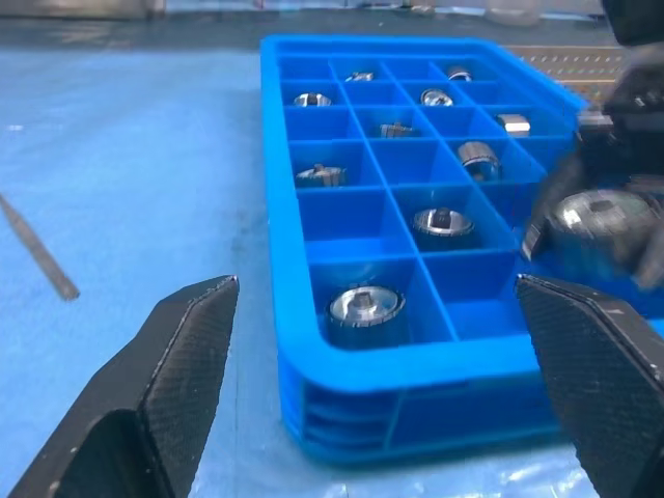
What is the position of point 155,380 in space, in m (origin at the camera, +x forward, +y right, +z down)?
(0.062, -0.028, 0.020)

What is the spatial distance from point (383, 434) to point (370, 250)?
0.399 feet

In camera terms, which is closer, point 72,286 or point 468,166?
point 72,286

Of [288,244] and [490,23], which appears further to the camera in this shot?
[490,23]

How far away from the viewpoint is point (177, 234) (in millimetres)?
240

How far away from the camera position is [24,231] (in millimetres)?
236

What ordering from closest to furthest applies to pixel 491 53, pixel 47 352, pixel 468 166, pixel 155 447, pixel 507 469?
1. pixel 155 447
2. pixel 507 469
3. pixel 47 352
4. pixel 468 166
5. pixel 491 53

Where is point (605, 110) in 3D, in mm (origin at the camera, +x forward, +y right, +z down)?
(173, 118, -61)

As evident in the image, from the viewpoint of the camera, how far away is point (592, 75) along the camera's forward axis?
1.737ft

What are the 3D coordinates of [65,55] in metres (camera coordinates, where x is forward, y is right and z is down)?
(0.498, -0.335, -0.245)

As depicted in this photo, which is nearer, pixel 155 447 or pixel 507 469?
pixel 155 447

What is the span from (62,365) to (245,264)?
98 millimetres

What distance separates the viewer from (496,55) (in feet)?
1.267

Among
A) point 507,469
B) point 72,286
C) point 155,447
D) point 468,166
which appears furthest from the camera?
point 468,166

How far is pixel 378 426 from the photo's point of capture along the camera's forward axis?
0.441 feet

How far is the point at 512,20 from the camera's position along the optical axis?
712 millimetres

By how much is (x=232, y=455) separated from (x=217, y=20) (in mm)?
696

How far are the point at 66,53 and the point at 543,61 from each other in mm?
601

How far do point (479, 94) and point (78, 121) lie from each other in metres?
0.365

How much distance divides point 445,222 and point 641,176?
9.0 centimetres

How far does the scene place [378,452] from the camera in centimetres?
14.3

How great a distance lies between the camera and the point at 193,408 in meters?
0.074

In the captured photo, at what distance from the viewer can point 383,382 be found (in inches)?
4.70
